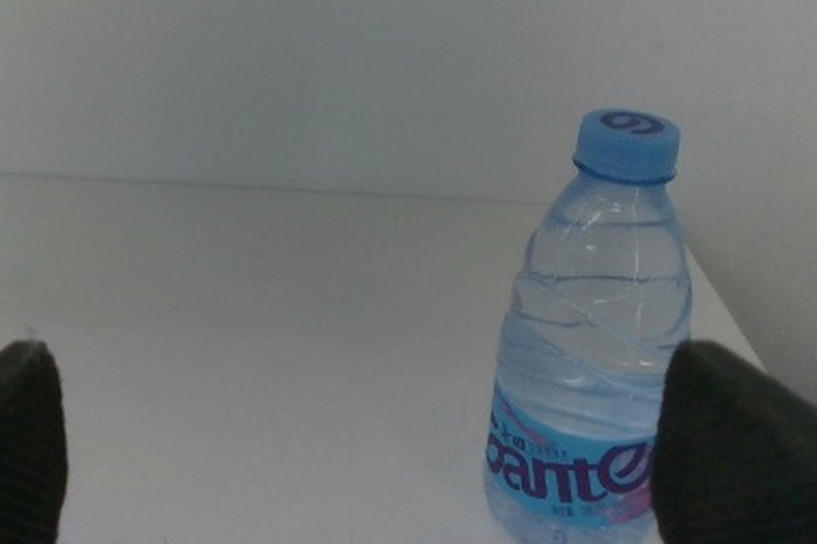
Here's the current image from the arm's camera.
Q: The blue cap at (628, 141) sits on which side of the fingers, left or right?
A. right B. left
A: A
Q: lateral offset of the bottle at (596, 327) from the gripper fingers?
A. 8.8cm to the right B. 8.8cm to the left
A: A
Q: tcp to the bottle at (596, 327) along the approach axis, how far
A. 35.1cm B. 66.9cm C. 18.5cm
A: C
Q: find the forward offset of the blue cap at (628, 141) from the fingertips along the gripper's pointing direction
A. 28.7cm B. 19.1cm
A: B
